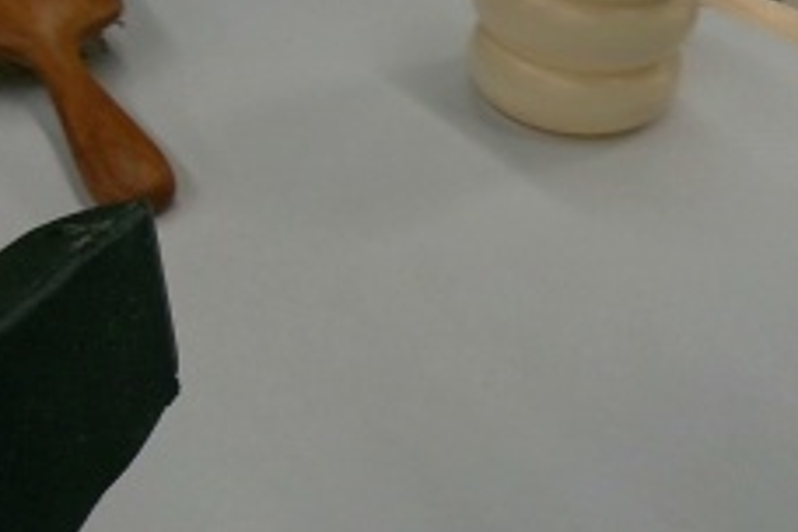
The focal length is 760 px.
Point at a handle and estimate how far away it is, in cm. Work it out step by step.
Position in the image: (124, 169)
Edges: (71, 146), (127, 118)
Apparent size = √((127 - 71)² + (146 - 118)²) = 63 px
Physical size ≈ 2.3 cm
Depth = focal length · physical size / apparent size = 760 · 2.3 / 63 = 27.7 cm
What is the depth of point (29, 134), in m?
0.318
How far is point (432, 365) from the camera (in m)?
0.244
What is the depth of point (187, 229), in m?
0.283
